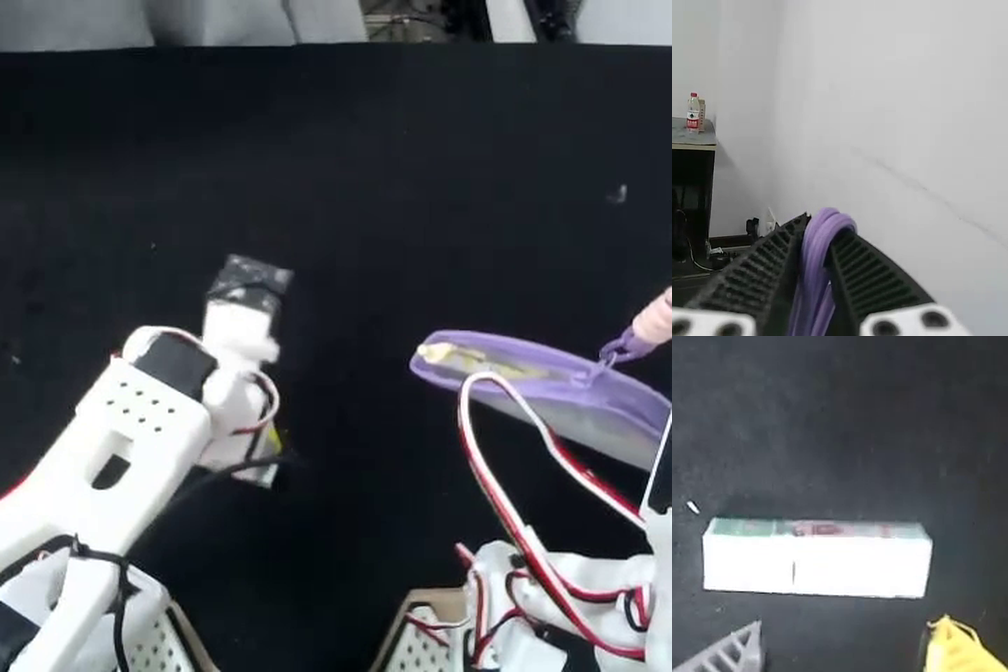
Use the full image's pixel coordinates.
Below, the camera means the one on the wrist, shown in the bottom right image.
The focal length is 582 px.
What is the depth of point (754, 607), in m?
0.25
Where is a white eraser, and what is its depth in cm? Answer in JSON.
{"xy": [816, 558], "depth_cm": 22.6}
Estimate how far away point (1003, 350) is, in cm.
20.9
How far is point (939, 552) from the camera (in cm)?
24.0
